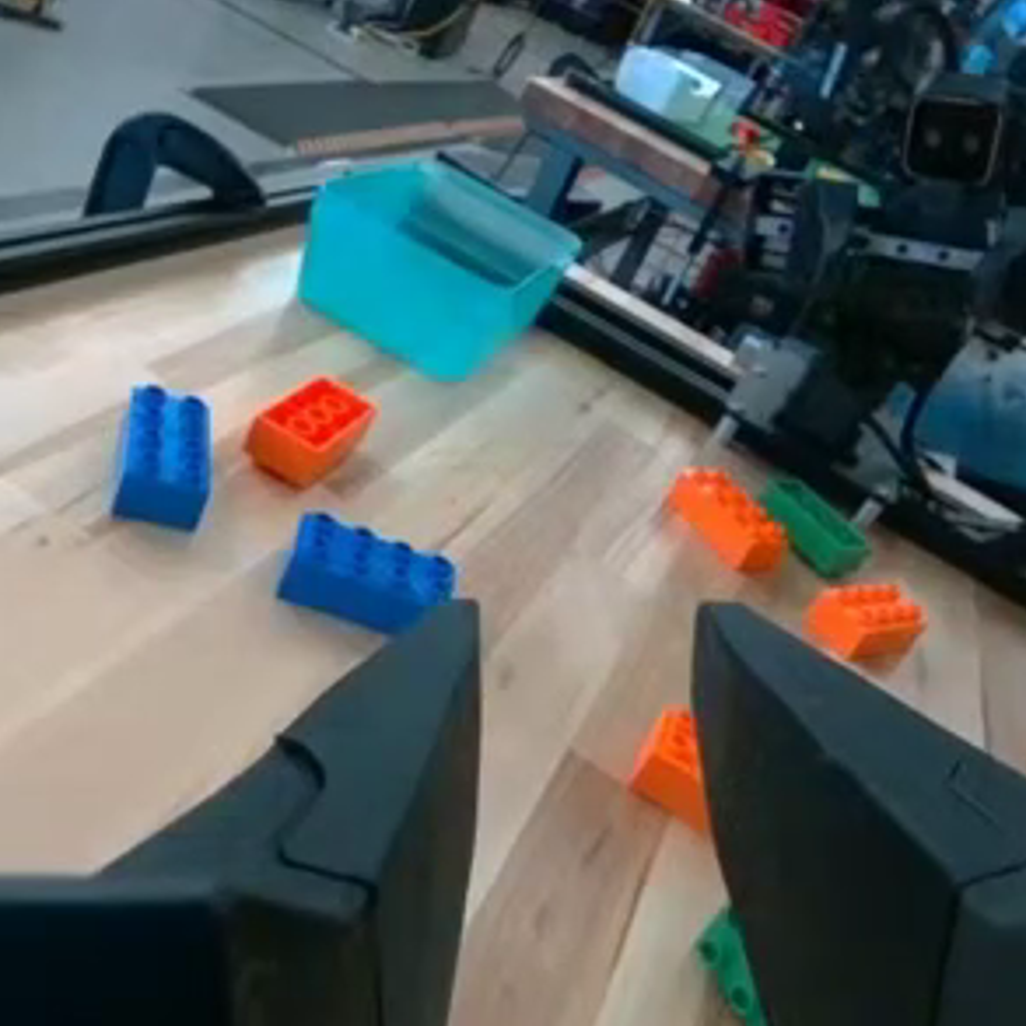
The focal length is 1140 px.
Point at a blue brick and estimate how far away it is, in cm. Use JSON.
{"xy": [358, 576], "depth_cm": 41.4}
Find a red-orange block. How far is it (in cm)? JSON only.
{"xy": [309, 428], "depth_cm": 48.2}
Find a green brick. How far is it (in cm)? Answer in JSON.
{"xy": [831, 544], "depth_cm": 62.6}
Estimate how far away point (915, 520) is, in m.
0.735
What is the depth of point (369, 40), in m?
5.433
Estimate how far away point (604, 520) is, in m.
0.575
